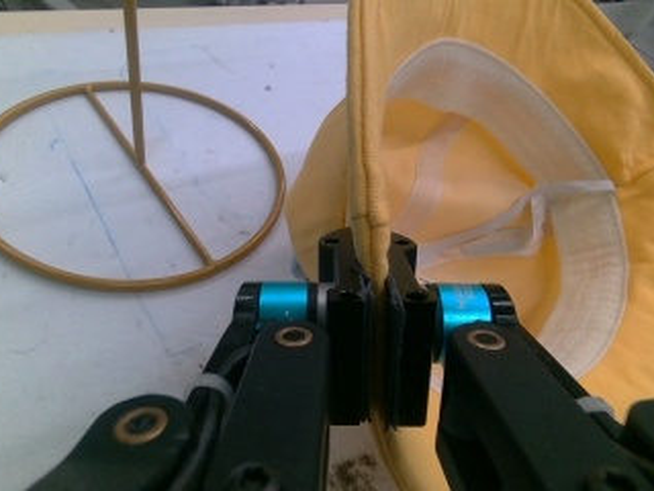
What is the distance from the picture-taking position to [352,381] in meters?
0.084

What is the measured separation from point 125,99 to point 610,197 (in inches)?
11.06

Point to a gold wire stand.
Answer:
(121, 185)

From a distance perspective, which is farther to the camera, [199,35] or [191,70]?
[199,35]

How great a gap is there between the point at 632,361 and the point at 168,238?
0.730 feet

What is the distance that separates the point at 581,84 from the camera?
21.1cm

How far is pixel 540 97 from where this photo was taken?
0.692 ft

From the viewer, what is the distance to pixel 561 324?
210 mm

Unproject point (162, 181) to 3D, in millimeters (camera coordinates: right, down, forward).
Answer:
(-91, -36, 243)

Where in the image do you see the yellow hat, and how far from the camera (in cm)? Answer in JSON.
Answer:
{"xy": [522, 205], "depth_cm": 22.8}

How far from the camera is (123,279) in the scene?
0.653 ft

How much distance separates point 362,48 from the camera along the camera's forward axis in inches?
4.53

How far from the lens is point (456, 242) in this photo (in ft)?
0.770

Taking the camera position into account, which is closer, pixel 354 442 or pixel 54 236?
pixel 354 442

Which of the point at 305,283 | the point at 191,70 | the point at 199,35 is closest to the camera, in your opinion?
the point at 305,283

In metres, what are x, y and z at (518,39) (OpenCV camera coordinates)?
(0.089, -0.095, 0.206)

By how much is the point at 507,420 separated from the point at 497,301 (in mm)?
33

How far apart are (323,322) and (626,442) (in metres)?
0.049

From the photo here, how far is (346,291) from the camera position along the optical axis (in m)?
0.084
